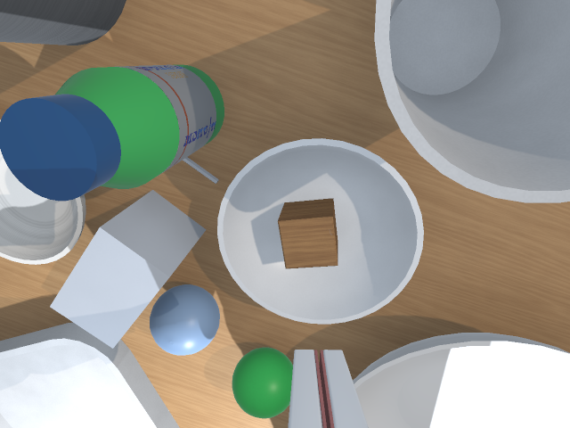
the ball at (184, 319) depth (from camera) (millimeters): 213
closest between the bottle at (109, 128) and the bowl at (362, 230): bottle
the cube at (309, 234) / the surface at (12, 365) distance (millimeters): 282
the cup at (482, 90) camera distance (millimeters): 162
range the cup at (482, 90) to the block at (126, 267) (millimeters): 184
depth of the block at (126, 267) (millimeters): 182
